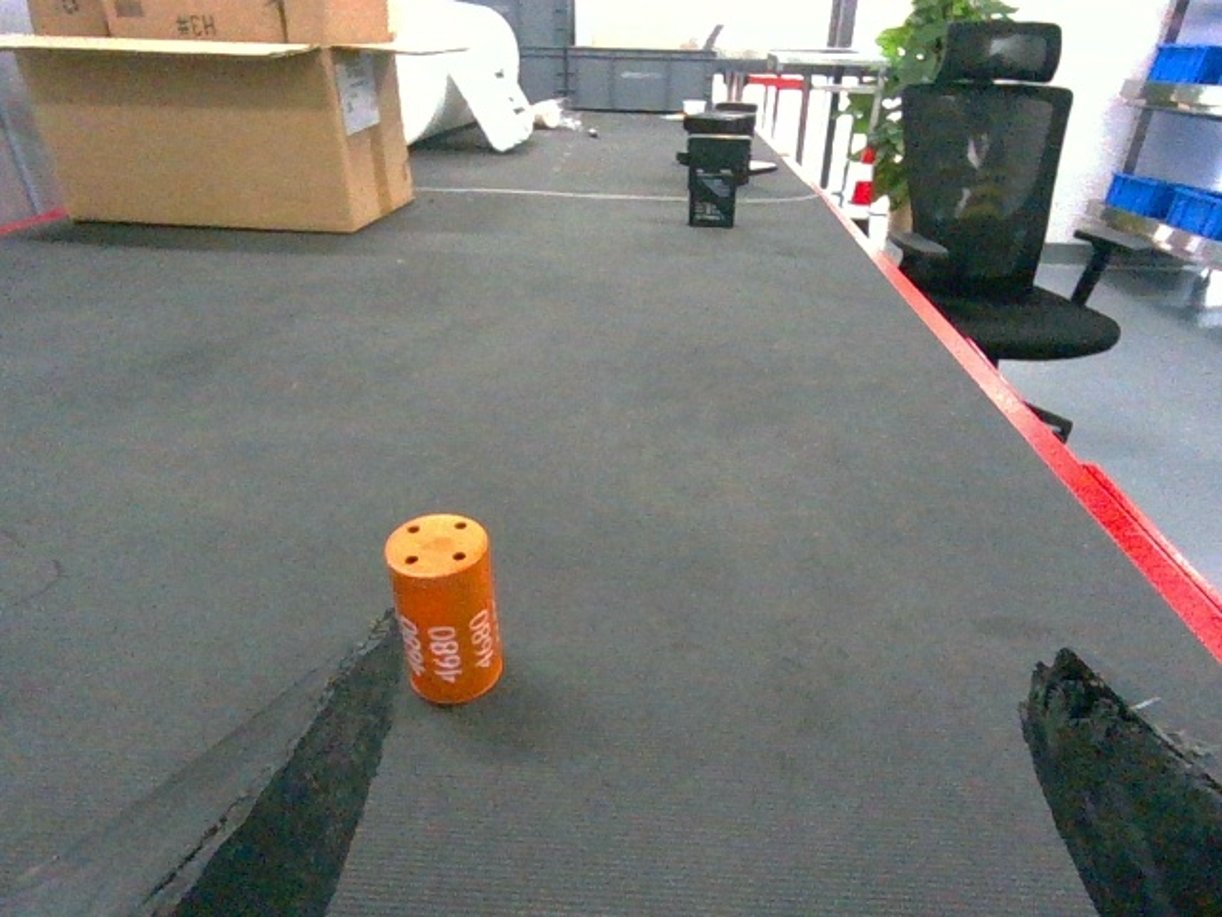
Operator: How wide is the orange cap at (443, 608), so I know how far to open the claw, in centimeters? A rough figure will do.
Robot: Close to 4 centimeters.
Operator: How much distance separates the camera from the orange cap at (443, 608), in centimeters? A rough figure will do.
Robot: Maybe 33 centimeters.
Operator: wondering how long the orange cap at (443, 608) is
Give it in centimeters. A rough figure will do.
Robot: 9 centimeters end to end.
